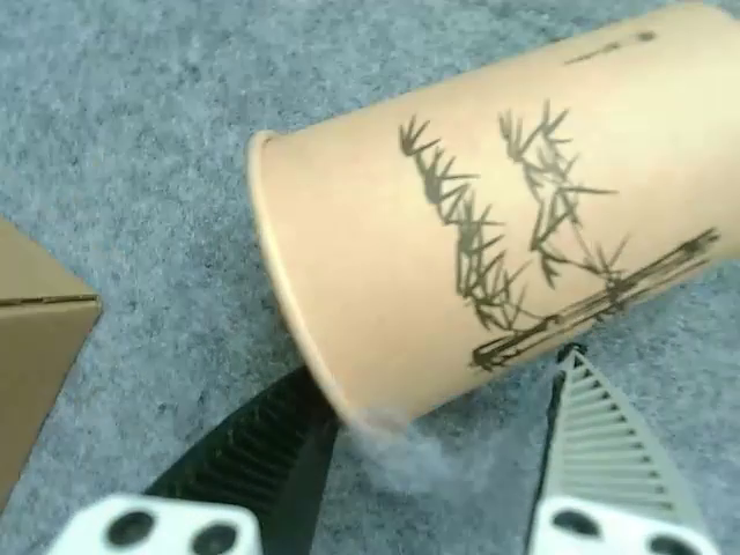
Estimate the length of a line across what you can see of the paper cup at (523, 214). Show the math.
Actual size ≈ 5.4 cm
Edges: (479, 68), (563, 343)
Apparent size = sqrt((563 - 479)^2 + (343 - 68)^2) = 288 px
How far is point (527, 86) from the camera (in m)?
0.090
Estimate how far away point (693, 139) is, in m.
0.084
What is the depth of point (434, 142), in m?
0.088
